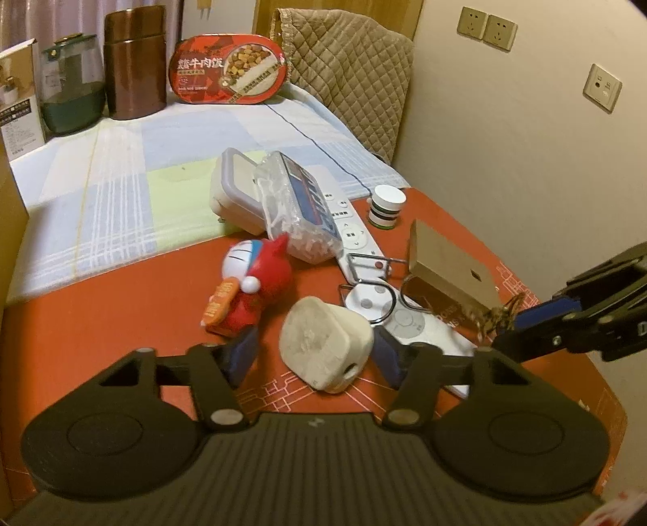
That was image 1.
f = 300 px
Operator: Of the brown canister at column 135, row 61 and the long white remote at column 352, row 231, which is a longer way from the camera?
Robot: the brown canister
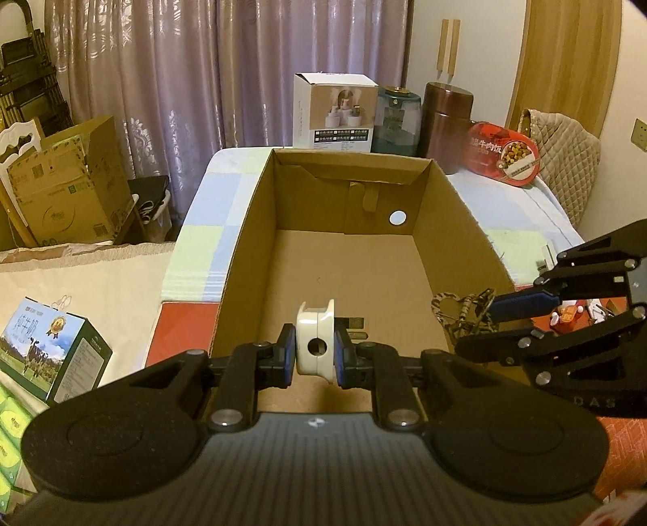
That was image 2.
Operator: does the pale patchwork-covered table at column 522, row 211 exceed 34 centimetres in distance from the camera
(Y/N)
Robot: Y
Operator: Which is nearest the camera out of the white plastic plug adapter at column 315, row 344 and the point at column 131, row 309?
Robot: the white plastic plug adapter at column 315, row 344
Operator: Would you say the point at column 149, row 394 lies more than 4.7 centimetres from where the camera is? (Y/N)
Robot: Y
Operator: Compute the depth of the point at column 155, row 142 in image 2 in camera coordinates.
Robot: approx. 136.9 centimetres
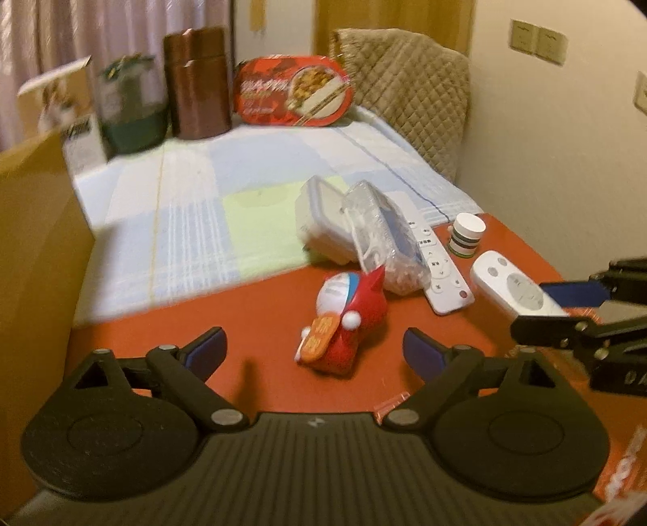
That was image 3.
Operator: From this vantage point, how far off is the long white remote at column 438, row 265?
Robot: approx. 23.7 centimetres
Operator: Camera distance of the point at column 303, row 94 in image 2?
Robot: approx. 49.6 centimetres
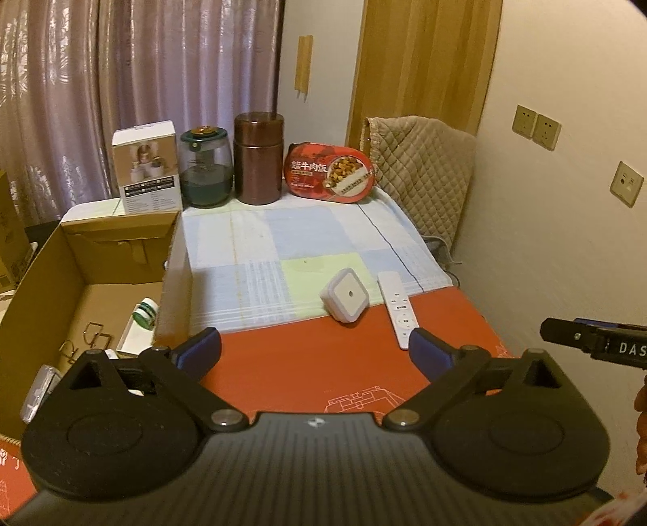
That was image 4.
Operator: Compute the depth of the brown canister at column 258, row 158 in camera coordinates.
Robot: approx. 60.7 centimetres
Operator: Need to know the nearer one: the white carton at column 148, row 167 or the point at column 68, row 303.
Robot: the point at column 68, row 303
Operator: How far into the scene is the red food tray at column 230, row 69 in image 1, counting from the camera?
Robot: approx. 42.9 centimetres
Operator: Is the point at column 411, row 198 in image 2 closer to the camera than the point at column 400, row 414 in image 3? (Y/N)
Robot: N
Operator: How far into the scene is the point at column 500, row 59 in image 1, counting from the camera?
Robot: approx. 53.0 centimetres
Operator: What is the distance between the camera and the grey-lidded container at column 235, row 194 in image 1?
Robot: approx. 20.8 centimetres
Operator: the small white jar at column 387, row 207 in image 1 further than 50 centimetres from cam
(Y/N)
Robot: N
